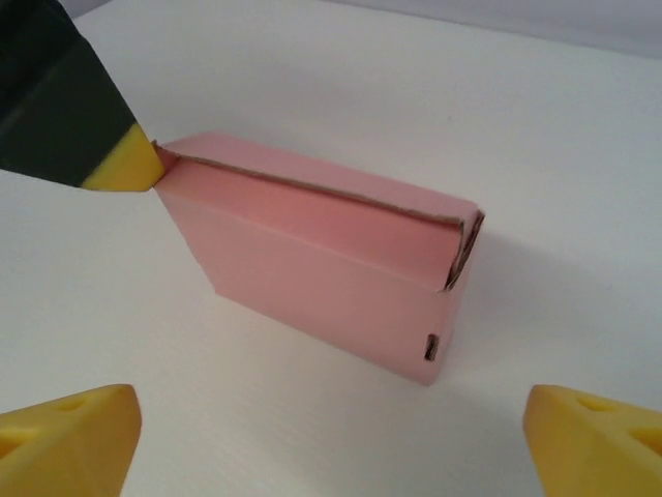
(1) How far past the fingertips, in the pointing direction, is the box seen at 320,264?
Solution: 8.1 centimeters
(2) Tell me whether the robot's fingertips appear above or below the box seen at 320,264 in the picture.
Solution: below
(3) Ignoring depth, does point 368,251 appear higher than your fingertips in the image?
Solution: yes
